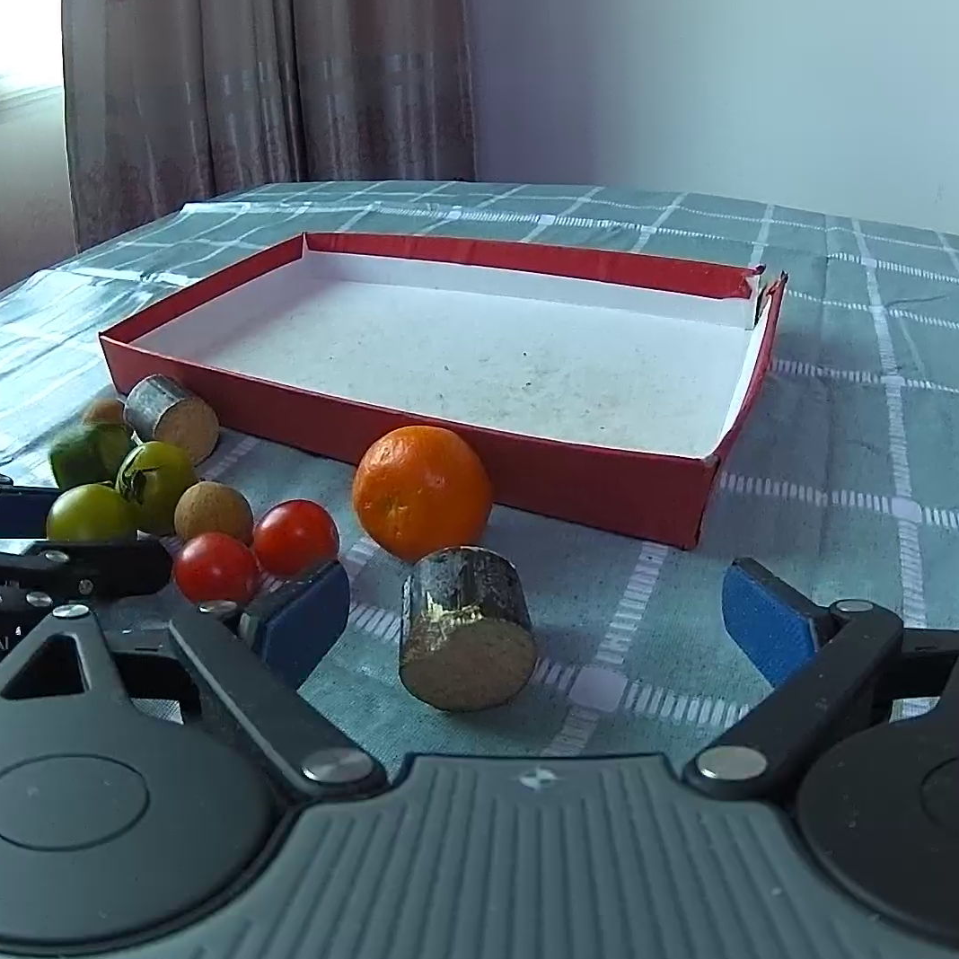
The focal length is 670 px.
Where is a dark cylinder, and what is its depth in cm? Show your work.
Pixel: (465, 641)
Edge pixels: (401, 629), (531, 629)
Span in pixels = 531 - 401 = 130 px
Real span ≈ 3.2 cm
Distance from the camera = focal length × real span / span in pixels = 670 × 3.2 / 130 = 16.5 cm
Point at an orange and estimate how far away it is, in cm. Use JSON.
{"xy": [420, 488], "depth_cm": 20.0}
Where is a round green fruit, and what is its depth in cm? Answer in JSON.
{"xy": [156, 475], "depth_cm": 21.5}
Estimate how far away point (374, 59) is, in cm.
122.7
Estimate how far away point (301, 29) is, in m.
1.027
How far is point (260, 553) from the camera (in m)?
0.202
